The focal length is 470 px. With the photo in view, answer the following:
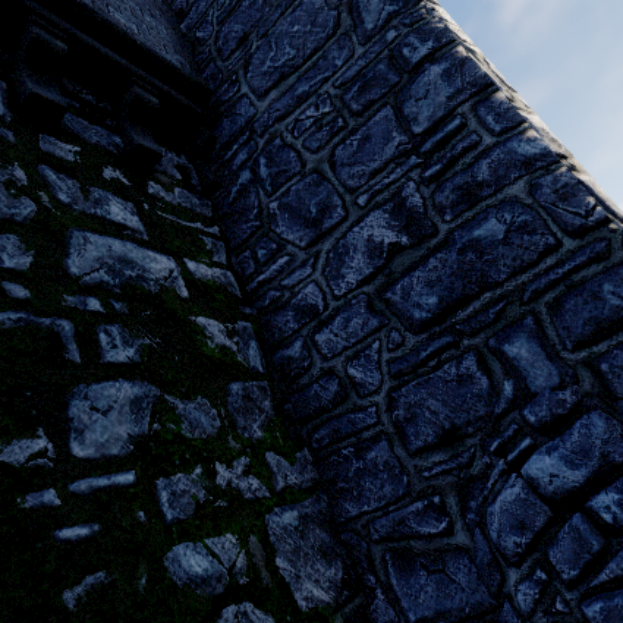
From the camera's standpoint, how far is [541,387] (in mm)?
3249

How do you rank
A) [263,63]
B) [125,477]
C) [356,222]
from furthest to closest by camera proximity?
1. [263,63]
2. [356,222]
3. [125,477]

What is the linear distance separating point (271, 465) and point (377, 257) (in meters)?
1.93

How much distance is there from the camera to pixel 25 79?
368 centimetres

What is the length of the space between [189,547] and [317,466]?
1550 millimetres

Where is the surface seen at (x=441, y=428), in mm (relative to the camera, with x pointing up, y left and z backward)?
(-868, -960, -3581)

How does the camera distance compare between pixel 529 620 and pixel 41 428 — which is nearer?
pixel 41 428

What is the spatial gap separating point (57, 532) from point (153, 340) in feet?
4.81

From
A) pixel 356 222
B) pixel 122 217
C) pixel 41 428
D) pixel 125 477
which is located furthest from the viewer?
pixel 356 222

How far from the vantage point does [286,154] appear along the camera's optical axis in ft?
15.9

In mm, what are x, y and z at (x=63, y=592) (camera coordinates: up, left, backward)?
(-1304, 1155, -2152)

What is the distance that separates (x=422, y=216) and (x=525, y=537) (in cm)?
238

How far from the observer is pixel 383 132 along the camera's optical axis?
421 cm

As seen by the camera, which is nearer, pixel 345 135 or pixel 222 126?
pixel 345 135

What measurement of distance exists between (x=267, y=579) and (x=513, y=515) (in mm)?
1642

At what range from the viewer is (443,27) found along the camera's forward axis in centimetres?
414

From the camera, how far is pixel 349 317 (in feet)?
13.6

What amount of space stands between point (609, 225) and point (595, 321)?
26.7 inches

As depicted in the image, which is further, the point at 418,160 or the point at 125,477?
the point at 418,160

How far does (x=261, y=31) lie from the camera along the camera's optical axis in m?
5.32

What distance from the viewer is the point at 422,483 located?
3.61 m

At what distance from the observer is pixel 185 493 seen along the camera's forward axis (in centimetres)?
296

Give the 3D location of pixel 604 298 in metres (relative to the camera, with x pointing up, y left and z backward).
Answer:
(0.09, -1.87, -3.12)
